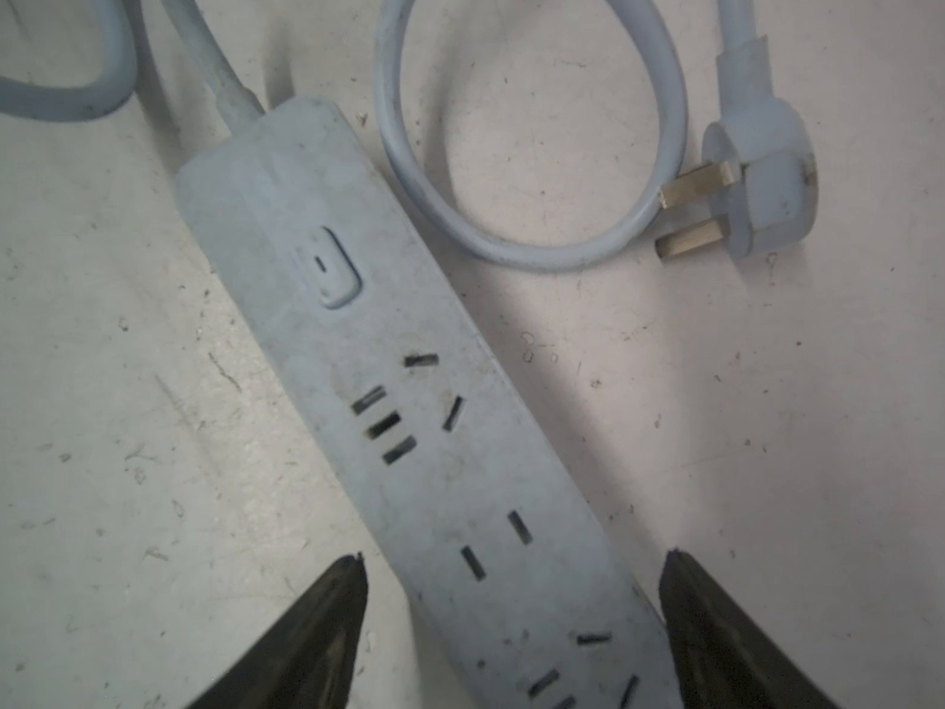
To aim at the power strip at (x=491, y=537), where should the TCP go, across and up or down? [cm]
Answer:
0.5 centimetres to the left, then 1.3 centimetres up.
